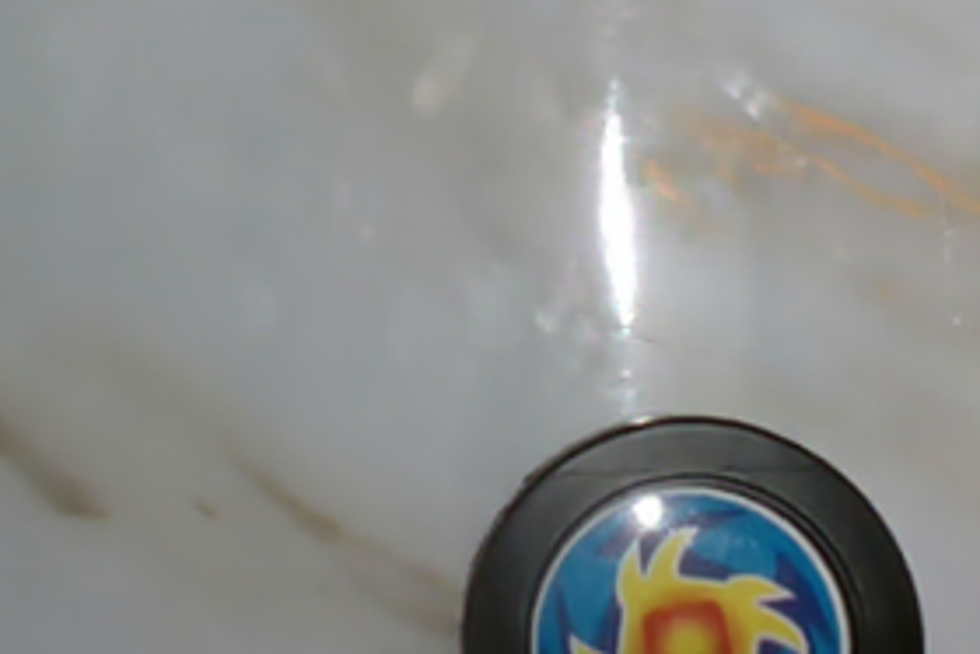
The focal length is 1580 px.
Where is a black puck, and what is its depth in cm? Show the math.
Pixel: (694, 568)
Opposite edges: (468, 611), (903, 567)
Apparent size = √((903 - 468)² + (611 - 567)²) = 437 px
Physical size ≈ 6.9 cm
Distance = focal length × physical size / apparent size = 1580 × 6.9 / 437 = 24.9 cm
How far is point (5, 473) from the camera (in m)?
0.285
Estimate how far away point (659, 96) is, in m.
0.285
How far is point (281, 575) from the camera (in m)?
0.282
